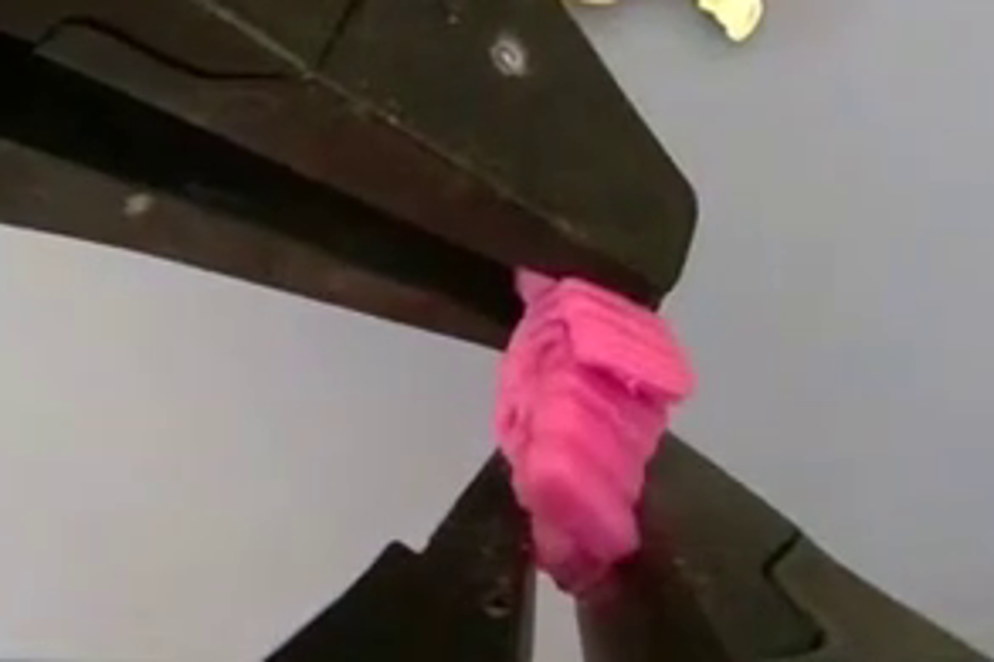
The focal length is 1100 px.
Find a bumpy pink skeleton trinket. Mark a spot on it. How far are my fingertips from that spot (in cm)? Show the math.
Where the fingertips would meet: pixel (512, 454), depth ≈ 11.0 cm
Bumpy pink skeleton trinket: pixel (578, 419), depth ≈ 9.1 cm
Ahead = object depth - fingertip depth = 9.1 - 11.0 = -1.9 cm
Right of the fingertips ≈ 0.4 cm
Down from the fingertips ≈ -0.6 cm
Total distance = sqrt(ahead^2 + right^2 + down^2) = sqrt((-1.9)^2 + 0.4^2 + (-0.6)^2) = 2.0 cm
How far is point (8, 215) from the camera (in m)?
0.102
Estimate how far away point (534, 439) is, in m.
0.090
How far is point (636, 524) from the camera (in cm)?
8.0
